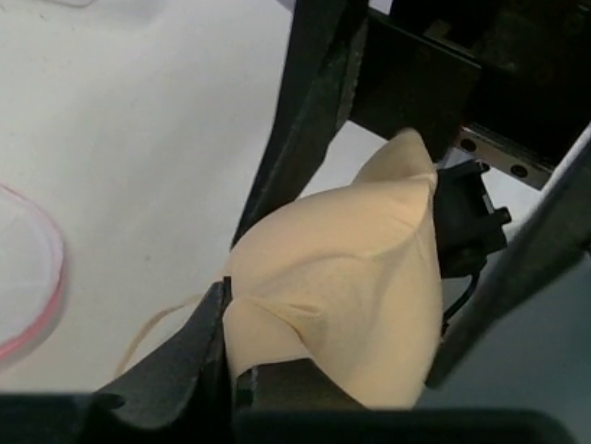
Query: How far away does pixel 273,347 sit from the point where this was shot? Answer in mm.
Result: 99
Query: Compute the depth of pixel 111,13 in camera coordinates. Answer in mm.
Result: 583
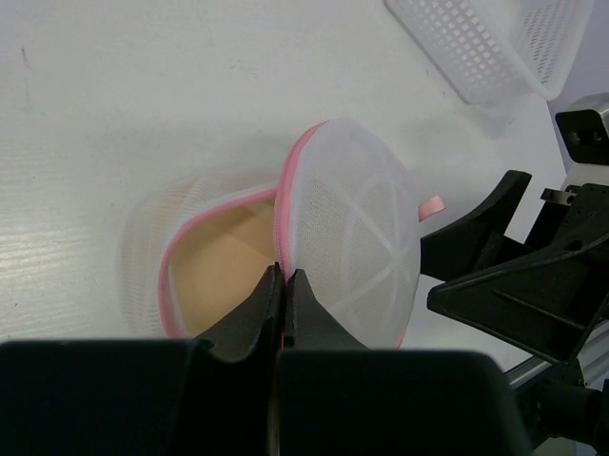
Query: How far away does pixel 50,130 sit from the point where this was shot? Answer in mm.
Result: 271
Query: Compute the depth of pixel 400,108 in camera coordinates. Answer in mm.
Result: 454
